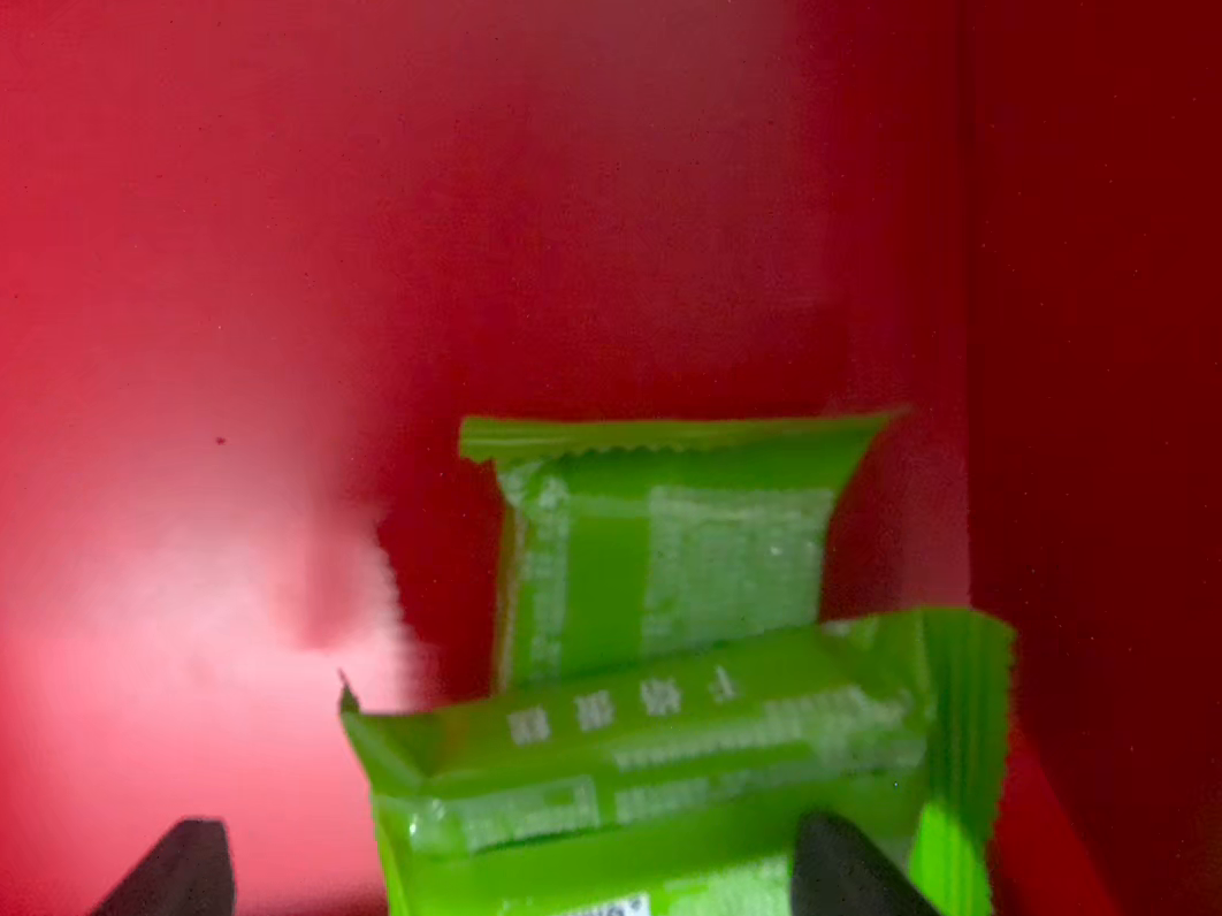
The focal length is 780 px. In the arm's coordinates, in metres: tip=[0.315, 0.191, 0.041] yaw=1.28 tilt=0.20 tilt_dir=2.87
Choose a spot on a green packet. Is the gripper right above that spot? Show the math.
Green packet: pixel (589, 813)
Going straight down, the gripper lands at: (509, 858)
Gap right in the picture ≈ 0.009 m
Gap up in the picture ≈ 0.007 m
Picture right, in the arm's axes = (cos(yaw), sin(yaw)) = (cos(1.28), sin(1.28)) = (0.287, 0.958)
Picture up, in the arm's axes = (-sin(yaw), cos(yaw)) = (-0.958, 0.287)
Move = gap right × picture right + gap up × picture up = 0.009 × (0.287, 0.958) + 0.007 × (-0.958, 0.287) = (-0.004, 0.011) m
Goal = tip + move = (0.315, 0.191) + (-0.004, 0.011) = (0.311, 0.202) m
Distance to move = √((-0.004)² + 0.011²) = 0.012 m
Lined up (within 0.02 m)? 0.012 < 0.02, so yes
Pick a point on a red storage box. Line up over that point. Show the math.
Red storage box: pixel (60, 127)
Going straight down, the gripper lands at: (509, 858)
Gap right in the picture ≈ -0.057 m
Gap up in the picture ≈ 0.080 m
Picture right, in the arm's axes = (cos(yaw), sin(yaw)) = (cos(1.28), sin(1.28)) = (0.287, 0.958)
Picture up, in the arm's axes = (-sin(yaw), cos(yaw)) = (-0.958, 0.287)
Move = gap right × picture right + gap up × picture up = -0.057 × (0.287, 0.958) + 0.080 × (-0.958, 0.287) = (-0.093, -0.032) m
Goal = tip + move = (0.315, 0.191) + (-0.093, -0.032) = (0.222, 0.159) m
Distance to move = √((-0.093)² + (-0.032)²) = 0.098 m
Lined up before the move (within 0.02 m)? 0.098 ≥ 0.02, so no
